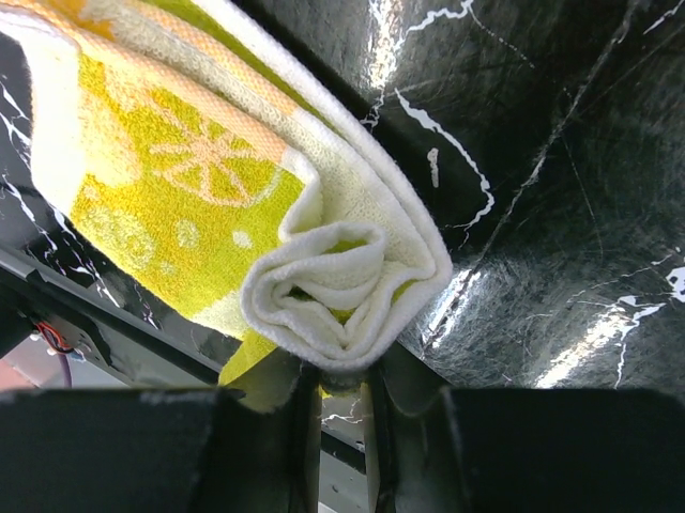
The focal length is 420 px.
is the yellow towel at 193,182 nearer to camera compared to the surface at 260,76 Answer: no
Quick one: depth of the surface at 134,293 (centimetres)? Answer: 25.9
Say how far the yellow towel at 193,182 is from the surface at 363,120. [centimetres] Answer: 5.8
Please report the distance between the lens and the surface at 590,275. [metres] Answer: 0.108
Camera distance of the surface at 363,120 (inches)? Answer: 4.3
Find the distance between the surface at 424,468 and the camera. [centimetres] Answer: 5.2
